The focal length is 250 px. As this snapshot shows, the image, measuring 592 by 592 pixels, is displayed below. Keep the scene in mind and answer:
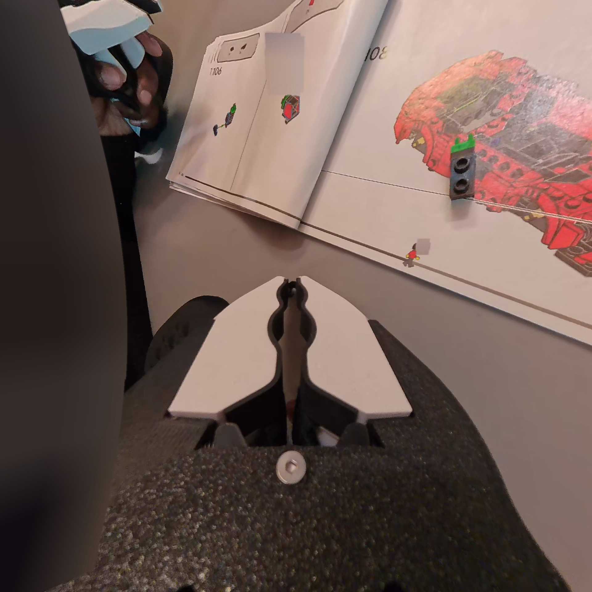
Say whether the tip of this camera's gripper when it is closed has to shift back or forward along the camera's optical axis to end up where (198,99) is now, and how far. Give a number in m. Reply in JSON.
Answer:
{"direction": "forward", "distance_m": 0.090}

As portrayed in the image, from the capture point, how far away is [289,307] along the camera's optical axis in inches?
6.00

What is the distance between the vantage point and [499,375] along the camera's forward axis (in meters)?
0.091

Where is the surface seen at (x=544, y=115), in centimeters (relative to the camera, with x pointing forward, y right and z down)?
(8.9, 8.9, -6.5)

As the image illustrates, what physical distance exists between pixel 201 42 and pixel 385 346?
0.338 metres

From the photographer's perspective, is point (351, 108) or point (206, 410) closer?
point (206, 410)

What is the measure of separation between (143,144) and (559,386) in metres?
0.419

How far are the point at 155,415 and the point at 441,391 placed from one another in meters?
0.077

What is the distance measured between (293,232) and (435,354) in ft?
0.336

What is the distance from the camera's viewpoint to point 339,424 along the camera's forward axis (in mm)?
69

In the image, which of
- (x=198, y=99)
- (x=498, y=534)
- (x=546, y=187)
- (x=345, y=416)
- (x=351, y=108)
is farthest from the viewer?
(x=198, y=99)

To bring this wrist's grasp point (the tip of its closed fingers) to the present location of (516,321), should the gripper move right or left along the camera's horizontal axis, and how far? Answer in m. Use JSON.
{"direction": "right", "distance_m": 0.081}

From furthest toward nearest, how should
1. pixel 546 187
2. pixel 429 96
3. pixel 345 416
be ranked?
pixel 429 96 > pixel 546 187 > pixel 345 416

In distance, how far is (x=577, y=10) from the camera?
86mm

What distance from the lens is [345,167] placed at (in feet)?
0.448

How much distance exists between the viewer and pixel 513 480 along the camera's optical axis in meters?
0.087

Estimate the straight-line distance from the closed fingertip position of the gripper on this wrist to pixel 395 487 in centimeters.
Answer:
10.9

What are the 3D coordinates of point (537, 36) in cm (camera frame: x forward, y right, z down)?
(9.2, 8.9, -9.6)

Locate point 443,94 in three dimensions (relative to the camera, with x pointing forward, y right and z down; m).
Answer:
(0.110, 0.065, -0.089)

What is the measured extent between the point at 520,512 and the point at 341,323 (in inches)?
3.45

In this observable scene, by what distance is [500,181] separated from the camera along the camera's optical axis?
0.312 ft

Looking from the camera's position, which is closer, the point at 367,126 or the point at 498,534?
the point at 498,534

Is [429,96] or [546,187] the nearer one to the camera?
[546,187]

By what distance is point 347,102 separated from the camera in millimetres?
138

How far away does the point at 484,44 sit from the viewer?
0.102 meters

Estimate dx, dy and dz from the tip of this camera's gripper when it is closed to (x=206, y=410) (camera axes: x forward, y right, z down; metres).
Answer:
(-0.080, -0.021, 0.038)

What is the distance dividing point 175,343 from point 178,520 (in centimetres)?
16.9
